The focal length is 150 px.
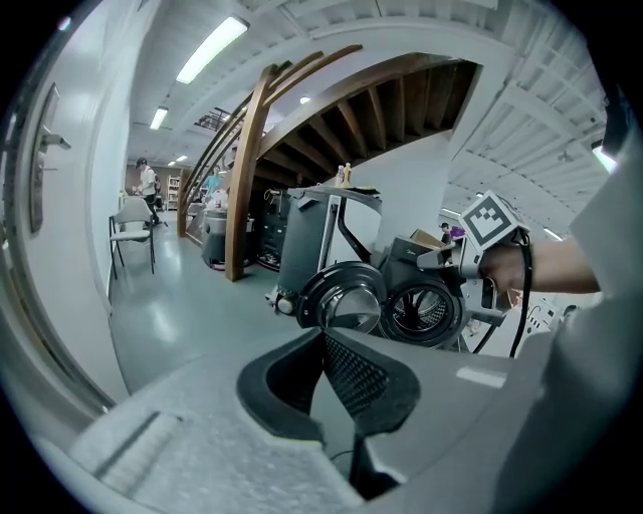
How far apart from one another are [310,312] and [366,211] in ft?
2.409

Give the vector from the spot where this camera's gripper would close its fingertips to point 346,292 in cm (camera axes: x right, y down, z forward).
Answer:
(11.3, 12.2, 59.5)

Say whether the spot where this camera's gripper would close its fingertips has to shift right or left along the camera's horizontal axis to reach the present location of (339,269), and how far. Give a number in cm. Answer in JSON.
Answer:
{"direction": "right", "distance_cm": 7.9}

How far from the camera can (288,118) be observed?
3.554ft

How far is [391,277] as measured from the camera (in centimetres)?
82.9

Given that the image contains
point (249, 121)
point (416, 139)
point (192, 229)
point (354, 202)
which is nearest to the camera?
point (354, 202)

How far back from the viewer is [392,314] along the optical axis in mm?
830

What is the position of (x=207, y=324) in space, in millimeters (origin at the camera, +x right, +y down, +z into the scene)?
(-838, 513, 920)

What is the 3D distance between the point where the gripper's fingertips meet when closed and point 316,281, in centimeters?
58.8

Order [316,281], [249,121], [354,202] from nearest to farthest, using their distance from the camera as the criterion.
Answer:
[316,281]
[354,202]
[249,121]

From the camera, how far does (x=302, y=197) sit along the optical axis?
1048 mm

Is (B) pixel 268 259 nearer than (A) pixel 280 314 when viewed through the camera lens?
No

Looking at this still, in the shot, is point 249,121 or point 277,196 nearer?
point 249,121

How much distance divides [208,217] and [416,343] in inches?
89.12

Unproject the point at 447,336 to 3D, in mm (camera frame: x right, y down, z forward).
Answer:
(784, 501, 711)

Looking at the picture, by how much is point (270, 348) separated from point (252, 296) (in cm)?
147.8

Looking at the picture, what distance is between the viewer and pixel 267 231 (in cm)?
192.2

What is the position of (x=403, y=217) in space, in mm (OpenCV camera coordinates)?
(1155, -539, 1936)

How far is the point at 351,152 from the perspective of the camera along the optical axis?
1.785m

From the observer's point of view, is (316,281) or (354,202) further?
(354,202)

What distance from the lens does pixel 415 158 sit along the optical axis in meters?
1.721

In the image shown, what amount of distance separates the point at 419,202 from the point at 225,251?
2.515m

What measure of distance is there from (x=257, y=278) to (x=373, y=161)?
2.226 m

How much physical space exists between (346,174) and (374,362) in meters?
1.300

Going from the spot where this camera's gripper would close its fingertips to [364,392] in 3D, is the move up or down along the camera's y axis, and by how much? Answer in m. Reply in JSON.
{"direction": "down", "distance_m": 0.022}

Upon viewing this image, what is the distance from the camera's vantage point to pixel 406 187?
1.852 m

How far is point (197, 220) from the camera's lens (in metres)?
2.009
